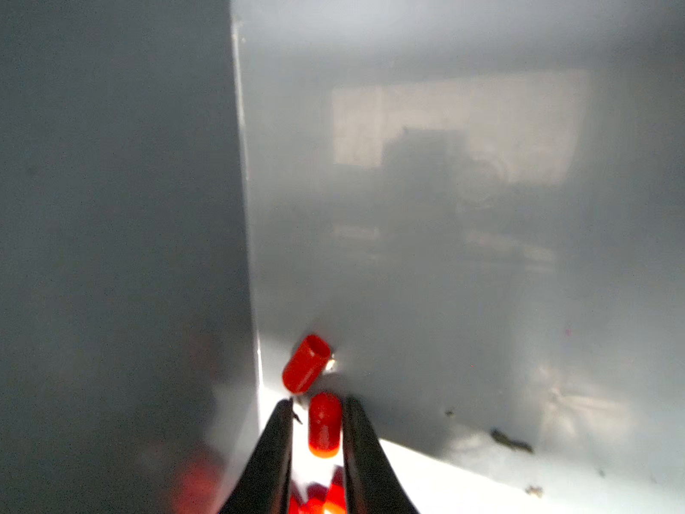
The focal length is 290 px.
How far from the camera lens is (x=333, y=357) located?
0.093 m

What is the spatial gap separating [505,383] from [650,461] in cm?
3.6

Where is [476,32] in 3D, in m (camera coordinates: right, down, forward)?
(0.029, -0.046, 0.065)

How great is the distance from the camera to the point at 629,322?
7.2 cm

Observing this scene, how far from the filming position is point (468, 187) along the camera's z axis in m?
0.073

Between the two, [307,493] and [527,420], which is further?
[307,493]

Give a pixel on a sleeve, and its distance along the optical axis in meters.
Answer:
(324,422), 0.092 meters

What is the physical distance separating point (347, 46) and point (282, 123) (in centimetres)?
2.5

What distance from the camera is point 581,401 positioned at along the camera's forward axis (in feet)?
0.259

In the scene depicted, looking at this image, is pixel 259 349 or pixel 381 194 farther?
pixel 259 349

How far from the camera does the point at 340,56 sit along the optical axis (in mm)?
72

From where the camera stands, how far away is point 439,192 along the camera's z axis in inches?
2.95

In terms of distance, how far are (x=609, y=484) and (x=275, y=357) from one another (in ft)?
0.321

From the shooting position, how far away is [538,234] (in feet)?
0.236

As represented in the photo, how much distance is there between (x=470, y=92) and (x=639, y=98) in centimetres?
3.1

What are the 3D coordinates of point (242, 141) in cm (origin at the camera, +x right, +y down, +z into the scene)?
(-3.0, -3.2, 8.4)

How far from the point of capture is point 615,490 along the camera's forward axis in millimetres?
82
